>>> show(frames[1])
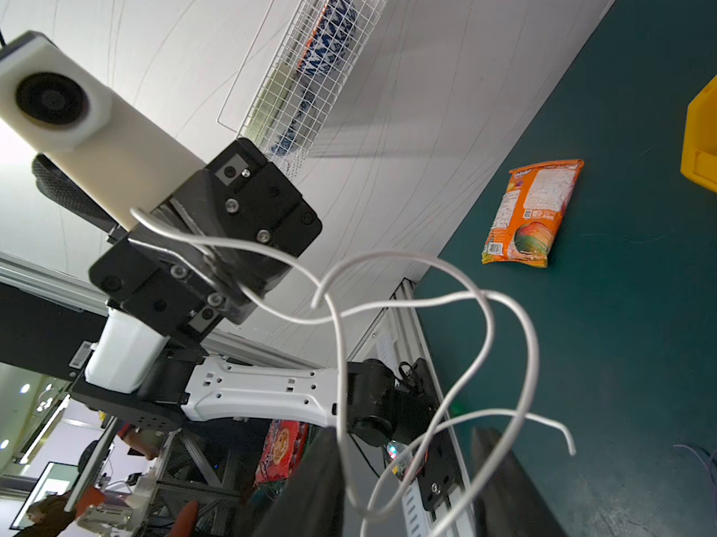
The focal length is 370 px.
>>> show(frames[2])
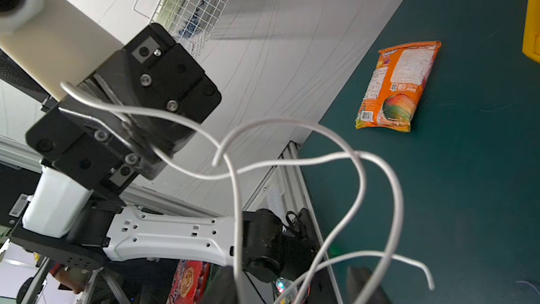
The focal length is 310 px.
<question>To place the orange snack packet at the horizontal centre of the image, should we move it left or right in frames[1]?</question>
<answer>left</answer>
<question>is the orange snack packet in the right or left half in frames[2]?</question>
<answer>right</answer>
